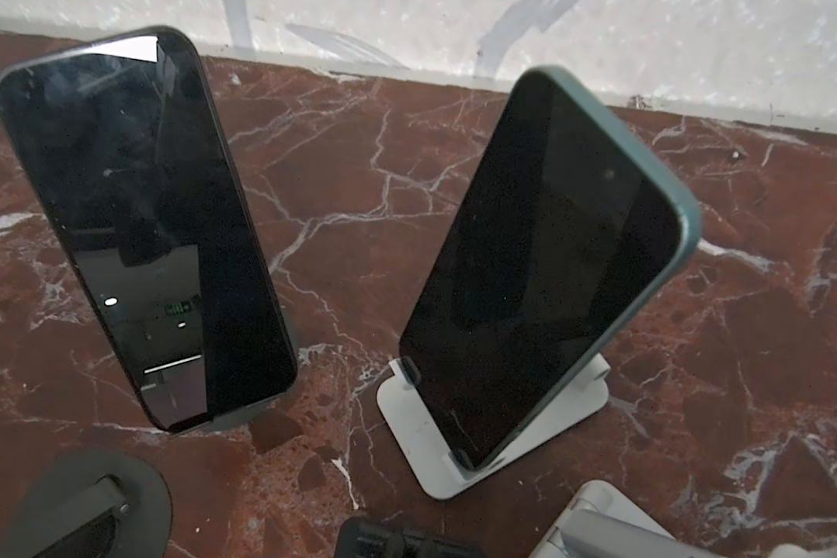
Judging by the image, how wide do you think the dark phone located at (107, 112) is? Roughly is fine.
7 cm or so.
